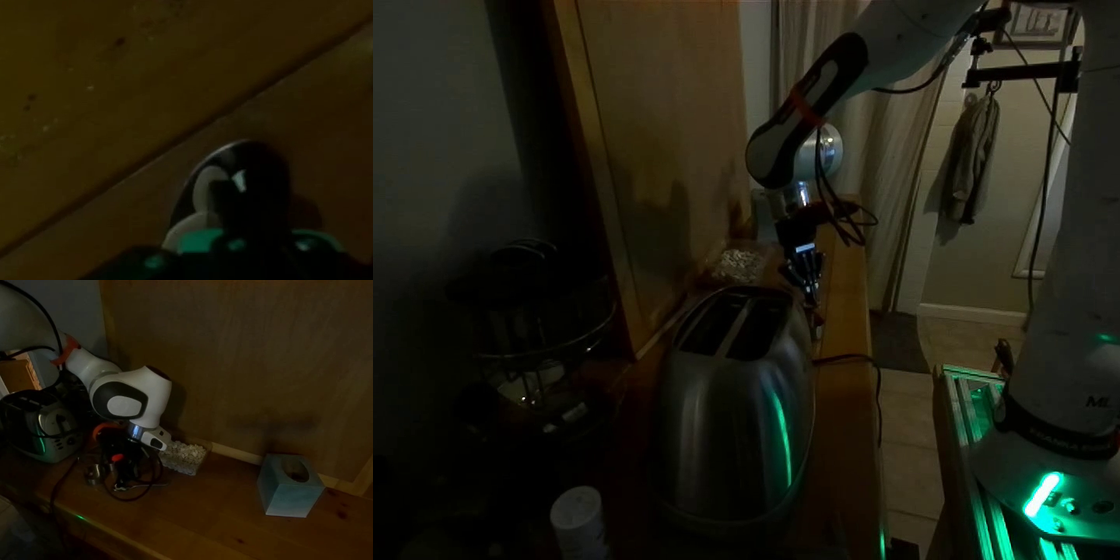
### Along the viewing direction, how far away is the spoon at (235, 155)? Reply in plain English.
Looks like 191mm.

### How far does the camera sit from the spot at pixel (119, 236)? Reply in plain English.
186mm or so.

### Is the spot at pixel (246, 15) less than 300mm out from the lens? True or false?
true

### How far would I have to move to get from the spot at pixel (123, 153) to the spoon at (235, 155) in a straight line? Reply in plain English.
Around 36mm.

